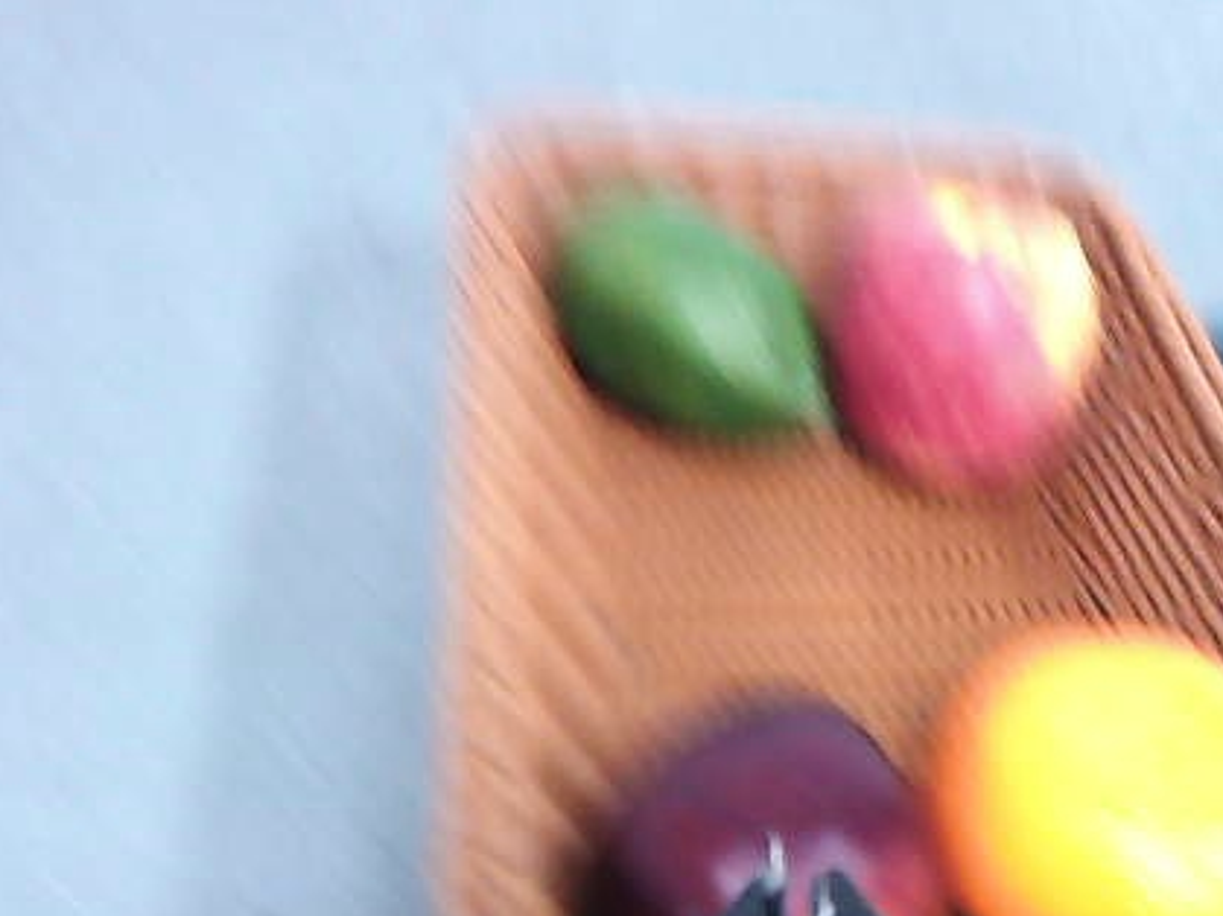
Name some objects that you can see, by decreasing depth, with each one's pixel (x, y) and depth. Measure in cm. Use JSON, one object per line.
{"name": "green avocado", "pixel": [681, 319], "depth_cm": 34.8}
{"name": "pink object", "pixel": [964, 325], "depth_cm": 33.6}

